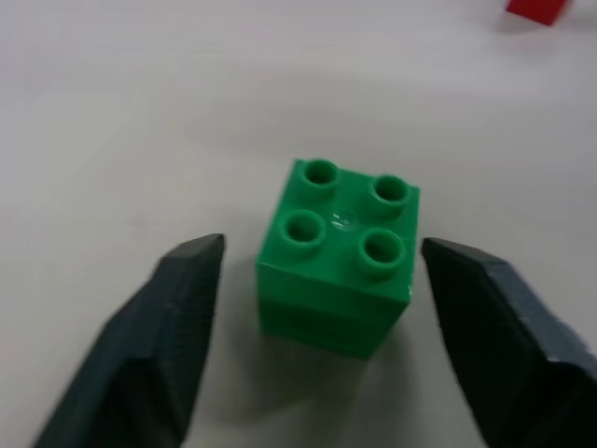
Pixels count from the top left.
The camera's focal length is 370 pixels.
[request] From the camera, how far is the green cube near (337, 258) in centimeters? A rough figure will do.
[reply] 8 cm
[request] How far from the camera would you say pixel (349, 314) is in centimeters? A rough figure will do.
[reply] 8 cm
[request] Report the depth value at pixel (380, 194). Measure in centimeters. A rough figure will do.
[reply] 9 cm
[request] Work out how far pixel (447, 247) is from the camera's viewpoint. Measure in centimeters. A rough figure will do.
[reply] 9 cm
[request] I'd like the distance from the camera to pixel (376, 313). Measure in centimeters. A rough figure will do.
[reply] 8 cm
[request] Depth reading at pixel (455, 362) in centimeters? A rough figure will do.
[reply] 8 cm
[request] Say the depth of pixel (184, 252). Measure in centimeters. A rough figure will do.
[reply] 8 cm
[request] In this image, is pixel (277, 372) over 7 cm away from the camera? True or false?
[reply] true
